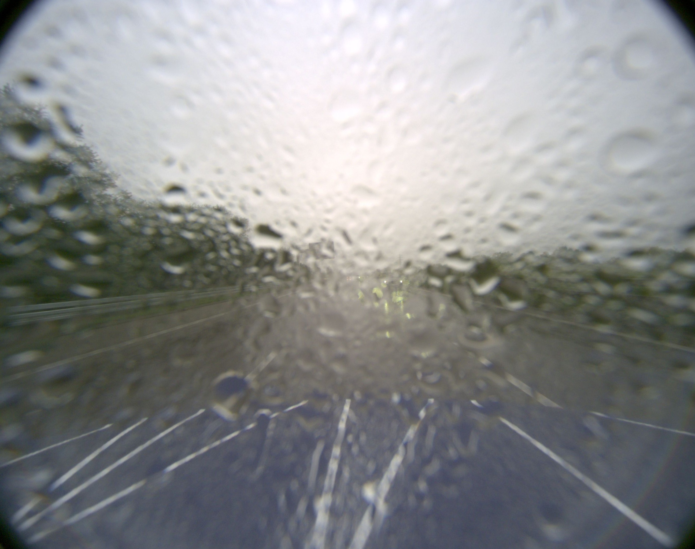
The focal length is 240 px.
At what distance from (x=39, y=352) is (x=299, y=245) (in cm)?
4804

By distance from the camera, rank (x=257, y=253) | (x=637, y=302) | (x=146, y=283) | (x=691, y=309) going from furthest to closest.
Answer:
(x=257, y=253) > (x=146, y=283) > (x=637, y=302) > (x=691, y=309)

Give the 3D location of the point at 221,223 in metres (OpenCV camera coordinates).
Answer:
(-19.87, -8.40, 37.97)

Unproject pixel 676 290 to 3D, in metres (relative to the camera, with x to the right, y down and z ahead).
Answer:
(7.58, 0.30, 5.64)

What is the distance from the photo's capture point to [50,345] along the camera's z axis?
6525mm

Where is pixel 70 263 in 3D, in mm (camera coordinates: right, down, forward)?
(-15390, -761, 13488)

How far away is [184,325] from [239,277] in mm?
33907

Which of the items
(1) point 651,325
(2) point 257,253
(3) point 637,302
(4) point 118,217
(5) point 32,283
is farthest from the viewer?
(2) point 257,253

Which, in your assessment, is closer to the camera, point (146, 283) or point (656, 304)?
point (656, 304)

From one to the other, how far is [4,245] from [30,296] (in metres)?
2.25

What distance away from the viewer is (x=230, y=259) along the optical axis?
35.8 meters

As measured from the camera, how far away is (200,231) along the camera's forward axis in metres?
32.3

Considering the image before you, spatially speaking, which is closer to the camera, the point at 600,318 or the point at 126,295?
the point at 600,318

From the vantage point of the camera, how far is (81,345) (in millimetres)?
6427

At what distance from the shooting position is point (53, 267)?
11277 mm

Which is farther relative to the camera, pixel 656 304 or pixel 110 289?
pixel 110 289

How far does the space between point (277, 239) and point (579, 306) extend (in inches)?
2854

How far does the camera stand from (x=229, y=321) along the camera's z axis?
30.6 feet

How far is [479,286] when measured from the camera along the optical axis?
1419 cm

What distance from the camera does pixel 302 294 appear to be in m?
21.8

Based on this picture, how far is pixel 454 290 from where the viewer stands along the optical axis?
17269mm

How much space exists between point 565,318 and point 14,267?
21589 millimetres

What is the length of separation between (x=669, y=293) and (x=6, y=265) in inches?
902
